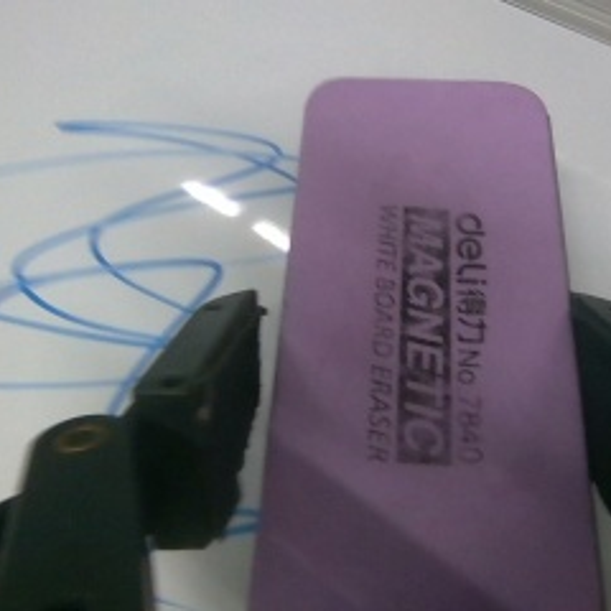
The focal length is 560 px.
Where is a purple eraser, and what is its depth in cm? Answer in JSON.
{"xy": [431, 515], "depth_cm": 7.6}
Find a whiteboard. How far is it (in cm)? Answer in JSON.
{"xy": [21, 120], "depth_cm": 14.9}
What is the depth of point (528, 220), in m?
0.09
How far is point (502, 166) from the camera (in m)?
0.09
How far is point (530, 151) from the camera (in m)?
0.10
